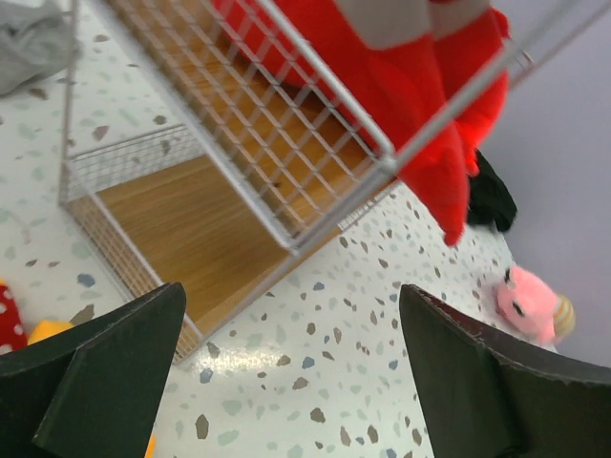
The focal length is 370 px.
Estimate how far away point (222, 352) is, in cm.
38.6
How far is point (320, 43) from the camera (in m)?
0.18
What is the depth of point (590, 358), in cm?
73.8
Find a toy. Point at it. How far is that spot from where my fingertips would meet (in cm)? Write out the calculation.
Where the fingertips would meet: pixel (290, 293), depth ~ 14.8 cm
Toy: pixel (541, 314), depth ~ 64.2 cm
Ahead = object depth - fingertip depth = 64.2 - 14.8 = 49.4 cm
Right of the fingertips ~ 40.9 cm
Down from the fingertips ~ 11.9 cm
Total distance = sqrt(ahead**2 + right**2 + down**2) = sqrt(49.4**2 + 40.9**2 + 11.9**2) = 65.2 cm
